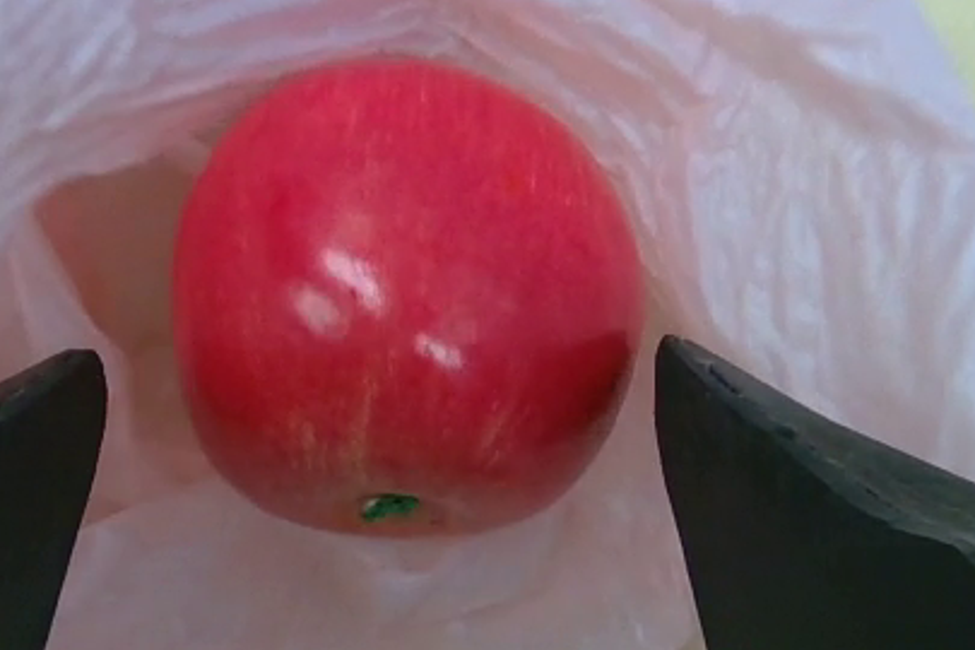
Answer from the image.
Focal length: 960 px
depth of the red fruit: 127 mm.
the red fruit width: 71 mm.
